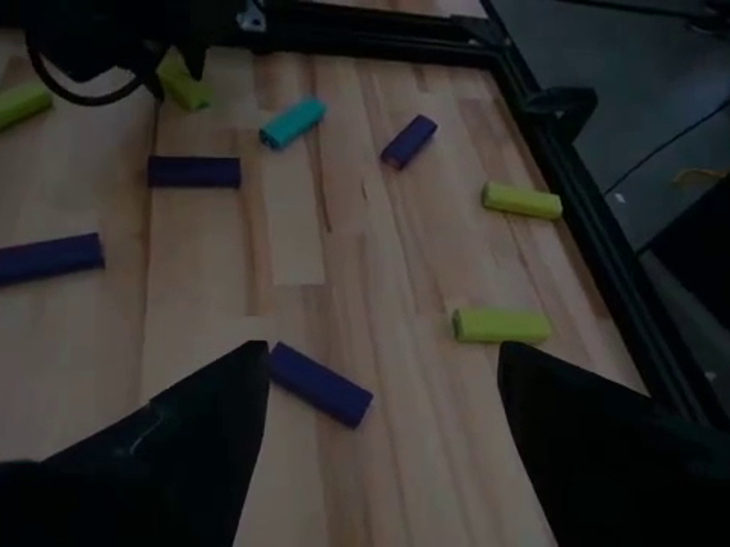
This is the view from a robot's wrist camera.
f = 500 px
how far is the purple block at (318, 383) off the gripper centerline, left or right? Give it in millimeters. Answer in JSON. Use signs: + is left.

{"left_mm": 26}

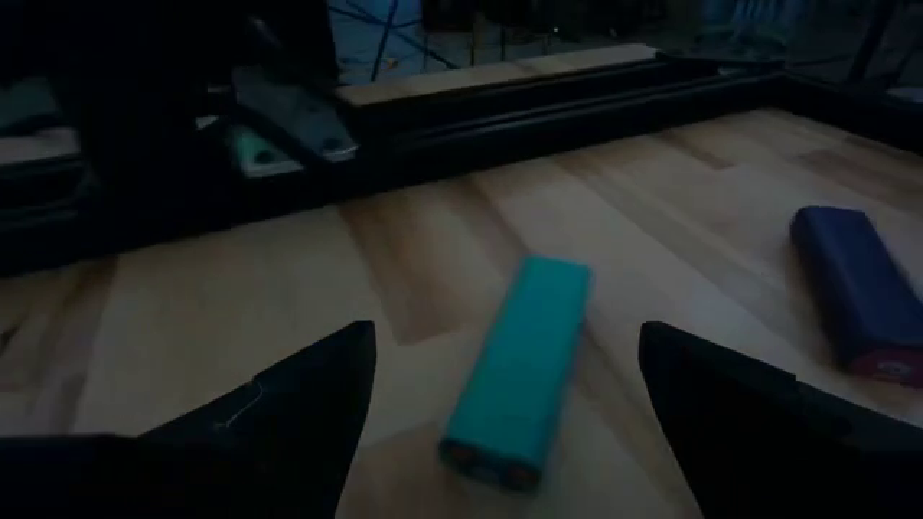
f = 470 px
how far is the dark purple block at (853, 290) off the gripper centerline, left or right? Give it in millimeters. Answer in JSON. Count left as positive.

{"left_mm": -111}

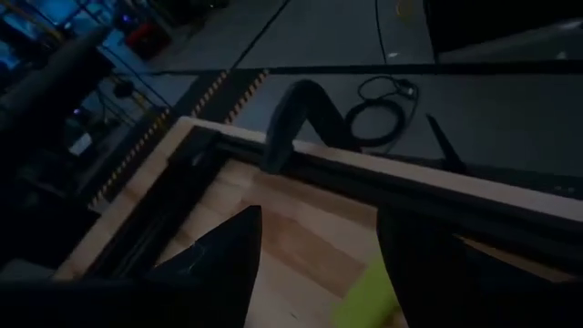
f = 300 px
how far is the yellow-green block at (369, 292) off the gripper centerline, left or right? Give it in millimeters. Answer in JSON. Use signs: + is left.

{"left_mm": -33}

